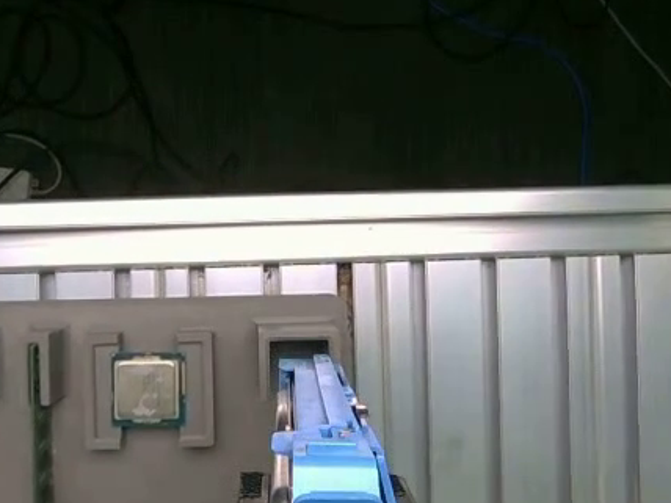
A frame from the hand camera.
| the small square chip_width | 3 cm |
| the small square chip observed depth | 31 cm |
